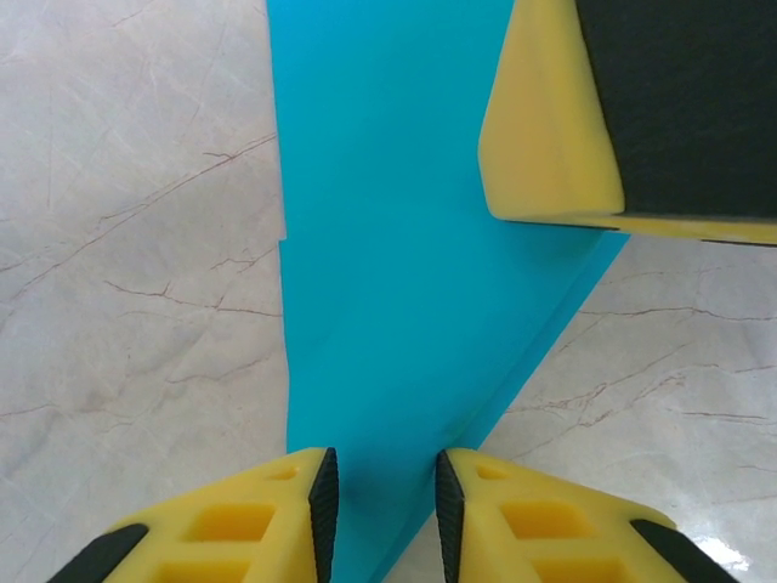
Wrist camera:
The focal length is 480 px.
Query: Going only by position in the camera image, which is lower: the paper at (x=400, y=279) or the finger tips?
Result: In the camera image, the finger tips appear lower than the paper at (x=400, y=279).
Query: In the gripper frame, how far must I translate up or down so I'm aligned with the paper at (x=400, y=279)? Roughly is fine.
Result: 1 inch up.
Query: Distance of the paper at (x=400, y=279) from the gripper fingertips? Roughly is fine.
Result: 2 inches.
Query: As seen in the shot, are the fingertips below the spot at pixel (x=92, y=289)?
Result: Yes.
